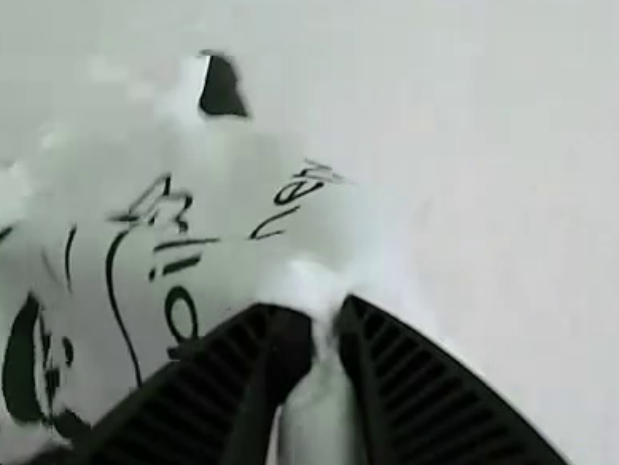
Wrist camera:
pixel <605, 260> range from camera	12 in
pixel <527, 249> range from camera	13 in
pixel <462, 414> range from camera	4 in
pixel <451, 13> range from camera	14 in
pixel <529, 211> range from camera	13 in
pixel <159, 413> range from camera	4 in
